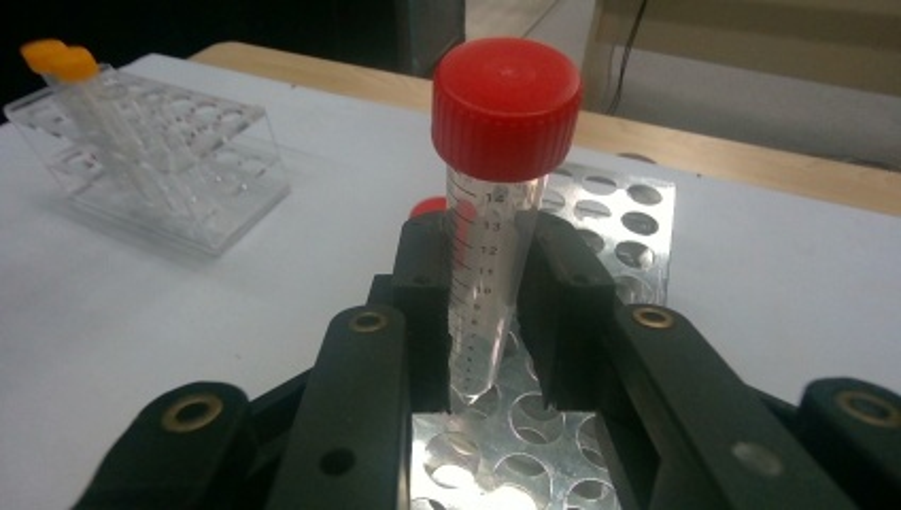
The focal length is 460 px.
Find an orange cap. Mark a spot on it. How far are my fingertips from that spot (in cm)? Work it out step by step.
Where the fingertips would meet: pixel (486, 281), depth ≈ 11.2 cm
Orange cap: pixel (73, 64), depth ≈ 25.0 cm
Ahead = object depth - fingertip depth = 25.0 - 11.2 = 13.8 cm
Right of the fingertips ≈ -21.4 cm
Down from the fingertips ≈ -11.0 cm
Total distance = √(ahead² + right² + down²) = √(13.8² + (-21.4)² + (-11.0)²) = 27.7 cm
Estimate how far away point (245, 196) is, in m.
0.352
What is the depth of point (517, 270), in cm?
8.7
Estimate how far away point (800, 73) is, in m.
1.216
